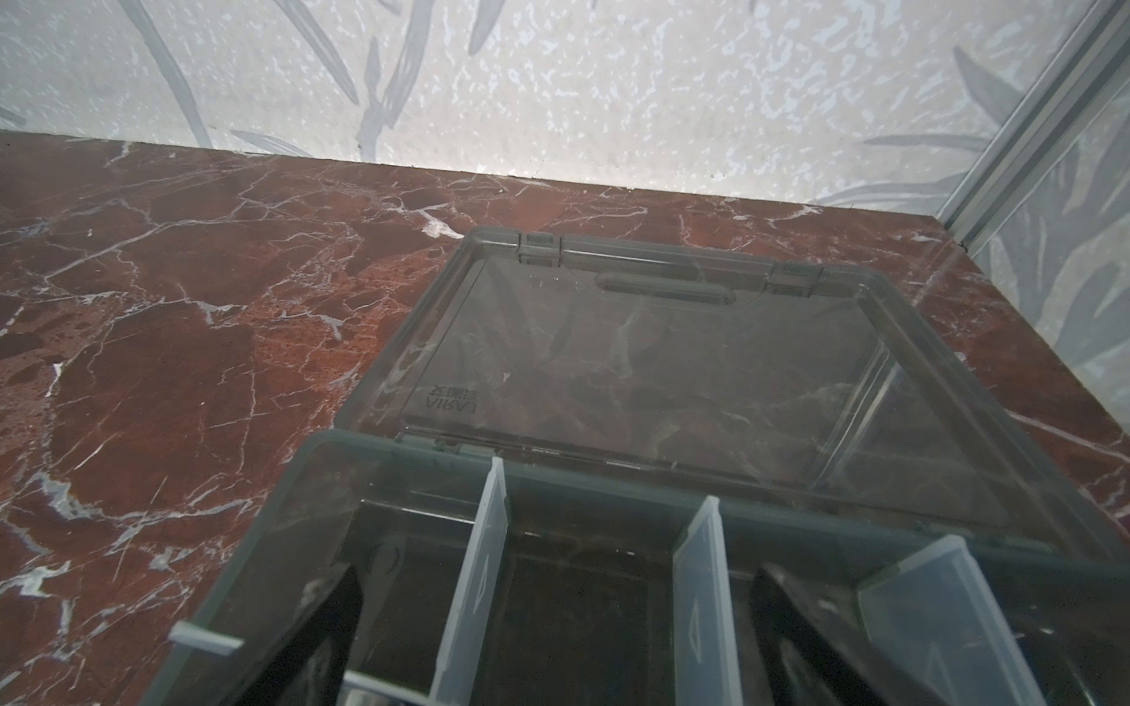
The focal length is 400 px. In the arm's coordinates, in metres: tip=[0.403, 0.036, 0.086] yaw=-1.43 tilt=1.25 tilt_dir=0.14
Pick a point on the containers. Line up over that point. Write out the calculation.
Containers: pixel (574, 618)
Going straight down, the gripper lands at: (551, 649)
Error right in the image ≈ 0.008 m
Error up in the image ≈ 0.010 m
Image right, in the arm's axes = (cos(yaw), sin(yaw)) = (cos(-1.43), sin(-1.43)) = (0.140, -0.990)
Image up, in the arm's axes = (-sin(yaw), cos(yaw)) = (0.990, 0.140)
Move = error right × image right + error up × image up = 0.008 × (0.140, -0.990) + 0.010 × (0.990, 0.140) = (0.011, -0.007) m
New position = tip + move = (0.403, 0.036) + (0.011, -0.007) = (0.414, 0.029) m
Distance to move = √(0.011² + (-0.007)²) = 0.013 m
Lined up before moving (within 0.02 m)? 0.013 < 0.02, so yes
